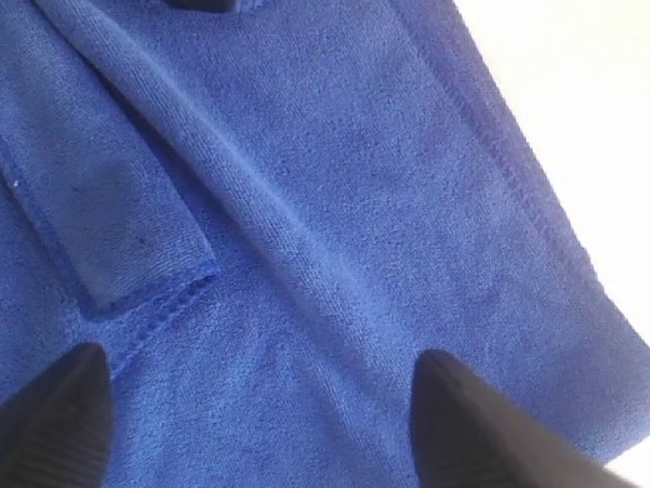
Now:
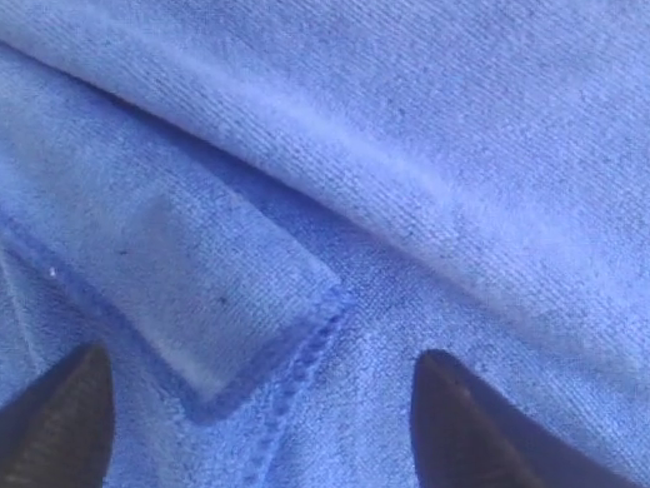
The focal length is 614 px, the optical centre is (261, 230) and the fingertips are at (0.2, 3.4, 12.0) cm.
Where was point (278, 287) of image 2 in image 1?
[180, 245]
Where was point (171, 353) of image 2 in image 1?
[87, 267]
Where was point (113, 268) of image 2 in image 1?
[63, 197]
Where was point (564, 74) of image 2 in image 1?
[383, 184]
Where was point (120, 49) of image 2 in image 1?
[134, 59]
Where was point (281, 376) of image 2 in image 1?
[153, 312]
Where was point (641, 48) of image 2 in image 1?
[426, 185]
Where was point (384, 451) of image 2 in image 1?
[200, 386]
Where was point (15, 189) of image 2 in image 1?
[10, 117]
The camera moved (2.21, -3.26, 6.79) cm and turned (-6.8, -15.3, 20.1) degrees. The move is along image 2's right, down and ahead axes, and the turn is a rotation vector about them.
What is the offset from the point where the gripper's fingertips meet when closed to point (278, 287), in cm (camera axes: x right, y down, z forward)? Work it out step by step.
In image 1: (180, 245)
Lens distortion: small
Corrected for the turn = (180, 245) rotated by (6.8, 15.3, -20.1) degrees = (339, 171)
Disparity in y = 171 − 287 = -116 px
Pixels from centre = 171 − 230 = -59 px
Depth = (focal length × move down − pixels from centre × move ahead) / disparity = (614 × (-3.26) − (-59) × 6.79) / (-116) = (-2001.64 − (-400.61)) / (-116) = -1601.03 / (-116) = 13.8 cm
Right of the camera = (x − centre x) × depth / focal length = (278 − 261) × 13.8 / 614 = 0.4 cm
Down from the camera = (y − centre y) × depth / focal length = (287 − 230) × 13.8 / 614 = 1.3 cm
From the fingertips = (right, down, depth) − fingertips = (0.4, 1.3, 13.8) − (0.2, 3.4, 12.0) = (0.2, -2.1, 1.8) cm
Between the fingers? no
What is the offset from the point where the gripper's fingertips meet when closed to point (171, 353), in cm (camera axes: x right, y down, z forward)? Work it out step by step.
In image 1: (87, 267)
Lens distortion: small
Corrected for the turn = (87, 267) rotated by (6.8, 15.3, -20.1) degrees = (262, 222)
Disparity in y = 222 − 353 = -131 px
Pixels from centre = 222 − 230 = -8 px
Depth = (focal length × move down − pixels from centre × move ahead) / disparity = (614 × (-3.26) − (-8) × 6.79) / (-131) = (-2001.64 − (-54.32)) / (-131) = -1947.32 / (-131) = 14.9 cm
Right of the camera = (x − centre x) × depth / focal length = (171 − 261) × 14.9 / 614 = -2.2 cm
Down from the camera = (y − centre y) × depth / focal length = (353 − 230) × 14.9 / 614 = 3.0 cm
From the fingertips = (right, down, depth) − fingertips = (-2.2, 3.0, 14.9) − (0.2, 3.4, 12.0) = (-2.4, -0.4, 2.9) cm
Between the fingers? no
